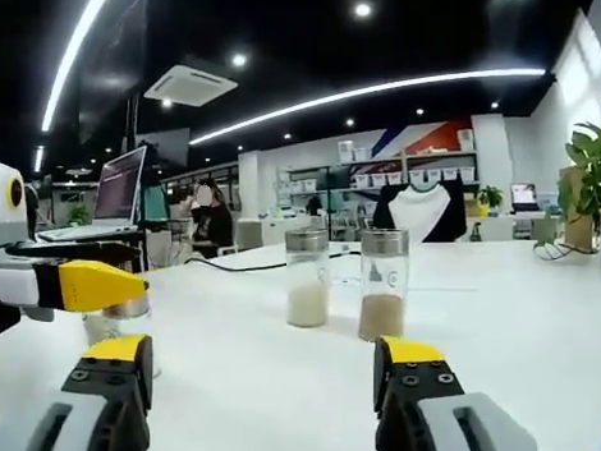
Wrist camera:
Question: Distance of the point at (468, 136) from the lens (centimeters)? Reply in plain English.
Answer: 404 centimetres.

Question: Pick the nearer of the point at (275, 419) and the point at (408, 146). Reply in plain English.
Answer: Looks like the point at (275, 419).

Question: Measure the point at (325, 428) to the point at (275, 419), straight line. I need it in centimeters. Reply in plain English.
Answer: roughly 4 centimetres

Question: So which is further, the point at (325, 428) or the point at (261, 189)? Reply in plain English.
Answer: The point at (261, 189), it's more distant.

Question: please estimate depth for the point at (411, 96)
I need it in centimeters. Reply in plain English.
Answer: I'd say 430 centimetres.

